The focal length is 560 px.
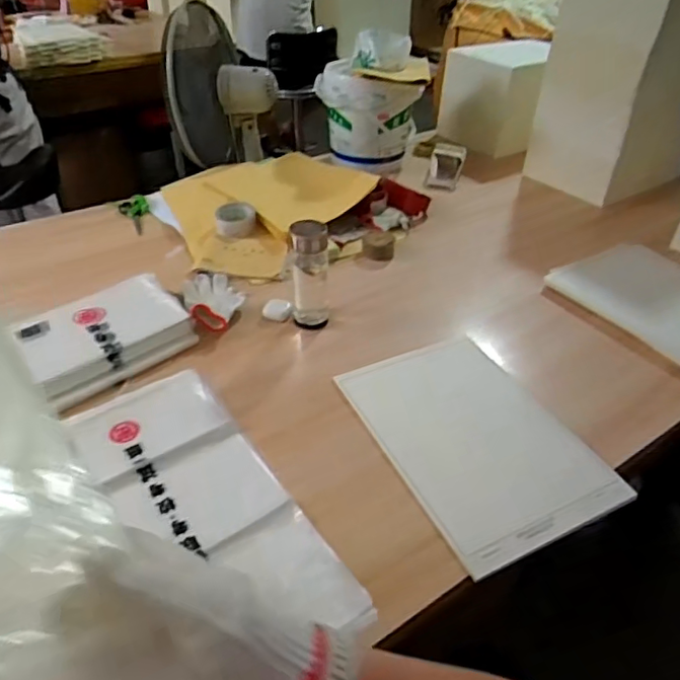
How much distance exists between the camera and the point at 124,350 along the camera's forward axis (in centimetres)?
89.8

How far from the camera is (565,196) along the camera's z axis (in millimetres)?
1397

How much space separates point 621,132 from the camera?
3.981ft

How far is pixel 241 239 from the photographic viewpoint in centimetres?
121.2

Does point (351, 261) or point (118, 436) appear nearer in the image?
point (118, 436)

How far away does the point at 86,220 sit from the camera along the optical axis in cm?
127.8

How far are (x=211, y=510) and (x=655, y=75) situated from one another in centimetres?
127.7

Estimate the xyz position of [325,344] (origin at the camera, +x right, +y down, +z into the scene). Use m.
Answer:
(-0.025, 0.007, 1.004)

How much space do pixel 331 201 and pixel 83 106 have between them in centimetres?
181.8

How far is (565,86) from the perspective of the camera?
1.294 m

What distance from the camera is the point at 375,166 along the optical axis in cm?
152.6

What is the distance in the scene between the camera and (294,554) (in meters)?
0.663

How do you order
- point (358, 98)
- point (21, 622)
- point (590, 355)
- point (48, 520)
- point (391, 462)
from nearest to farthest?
1. point (21, 622)
2. point (48, 520)
3. point (391, 462)
4. point (590, 355)
5. point (358, 98)

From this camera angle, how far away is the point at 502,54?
1.448 metres

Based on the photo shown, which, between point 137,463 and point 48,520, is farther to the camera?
point 137,463

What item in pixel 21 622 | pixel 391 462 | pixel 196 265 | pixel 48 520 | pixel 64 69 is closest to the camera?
pixel 21 622

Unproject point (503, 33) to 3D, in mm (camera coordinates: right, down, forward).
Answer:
(586, -1099, 1991)

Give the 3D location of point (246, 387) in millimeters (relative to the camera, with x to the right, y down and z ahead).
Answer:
(-157, 80, 955)

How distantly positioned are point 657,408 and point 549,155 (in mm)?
760

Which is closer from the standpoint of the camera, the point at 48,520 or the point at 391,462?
the point at 48,520

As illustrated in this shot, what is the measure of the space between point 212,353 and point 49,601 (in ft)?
2.359

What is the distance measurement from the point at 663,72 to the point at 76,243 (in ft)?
4.354

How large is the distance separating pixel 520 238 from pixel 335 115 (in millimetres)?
591
